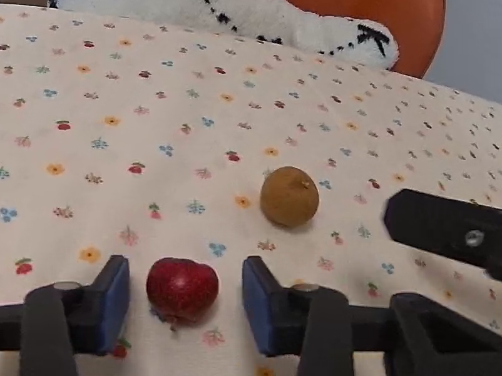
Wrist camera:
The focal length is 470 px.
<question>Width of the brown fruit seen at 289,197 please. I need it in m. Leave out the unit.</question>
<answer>0.027</answer>
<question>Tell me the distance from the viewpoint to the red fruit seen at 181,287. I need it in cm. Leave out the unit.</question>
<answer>15.2</answer>
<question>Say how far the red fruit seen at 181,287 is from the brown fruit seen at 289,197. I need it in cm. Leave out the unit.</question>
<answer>7.4</answer>
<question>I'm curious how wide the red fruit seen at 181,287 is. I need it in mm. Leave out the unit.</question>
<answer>25</answer>
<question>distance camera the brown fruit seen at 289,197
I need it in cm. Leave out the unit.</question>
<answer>20.3</answer>
